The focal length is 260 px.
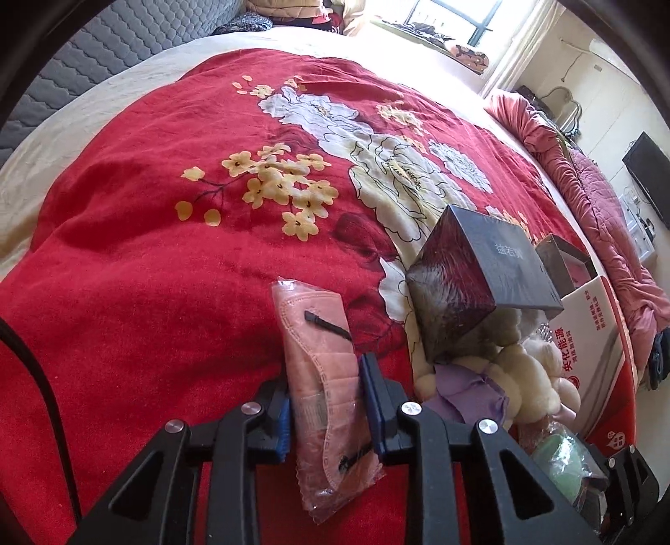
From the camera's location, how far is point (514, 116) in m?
0.663

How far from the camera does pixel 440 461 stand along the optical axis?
5.3 centimetres

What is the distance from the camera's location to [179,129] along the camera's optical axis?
0.165 metres

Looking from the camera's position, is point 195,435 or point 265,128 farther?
point 265,128

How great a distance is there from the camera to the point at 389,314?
15.5 cm

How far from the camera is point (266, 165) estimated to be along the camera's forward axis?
0.574 feet

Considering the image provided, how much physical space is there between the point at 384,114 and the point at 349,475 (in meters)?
0.407

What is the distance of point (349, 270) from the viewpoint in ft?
0.516

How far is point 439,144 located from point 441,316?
315 mm

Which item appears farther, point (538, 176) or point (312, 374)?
point (538, 176)

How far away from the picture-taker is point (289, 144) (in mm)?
200

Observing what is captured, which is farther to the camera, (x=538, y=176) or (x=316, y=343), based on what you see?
(x=538, y=176)

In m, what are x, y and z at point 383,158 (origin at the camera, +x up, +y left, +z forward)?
(0.138, -0.052, 0.235)

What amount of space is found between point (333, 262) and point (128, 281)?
11.9 cm

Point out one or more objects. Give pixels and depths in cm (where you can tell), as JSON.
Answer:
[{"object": "clear wrapper", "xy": [320, 348]}, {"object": "red floral blanket", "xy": [147, 252], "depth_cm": 11.9}]

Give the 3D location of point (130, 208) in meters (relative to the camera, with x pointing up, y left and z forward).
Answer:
(0.055, 0.131, 0.123)

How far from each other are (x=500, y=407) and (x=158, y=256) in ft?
0.682

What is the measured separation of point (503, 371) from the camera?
0.134m
